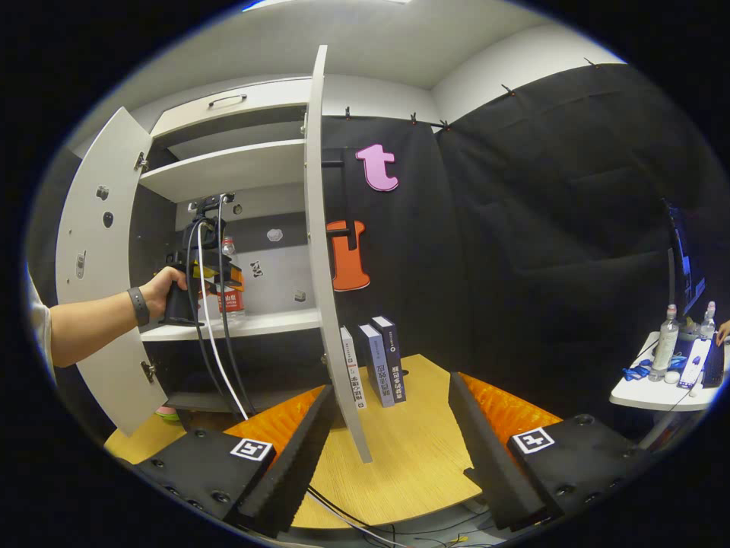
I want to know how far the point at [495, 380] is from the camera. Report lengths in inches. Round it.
Roughly 38 in from the viewpoint.

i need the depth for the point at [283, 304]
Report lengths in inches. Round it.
30 in from the camera.

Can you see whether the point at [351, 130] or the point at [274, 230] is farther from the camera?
Looks like the point at [351, 130].

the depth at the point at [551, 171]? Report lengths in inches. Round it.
The point at [551, 171] sits about 26 in away.

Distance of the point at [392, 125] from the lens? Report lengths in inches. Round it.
Roughly 43 in from the viewpoint.

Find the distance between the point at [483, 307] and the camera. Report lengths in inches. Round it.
Somewhere near 41 in.

